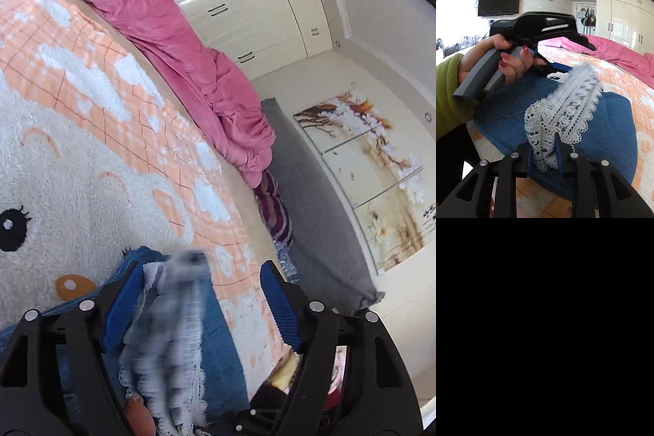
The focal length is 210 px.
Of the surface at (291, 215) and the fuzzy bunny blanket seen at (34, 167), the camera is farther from the surface at (291, 215).
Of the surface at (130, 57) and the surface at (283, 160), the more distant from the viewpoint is the surface at (283, 160).
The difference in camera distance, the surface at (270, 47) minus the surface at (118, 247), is 181 cm.
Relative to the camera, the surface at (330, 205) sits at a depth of 140 cm.
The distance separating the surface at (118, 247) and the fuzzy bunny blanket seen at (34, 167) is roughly 10 cm.
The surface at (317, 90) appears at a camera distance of 191 cm.
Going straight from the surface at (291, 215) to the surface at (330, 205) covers 33 cm.
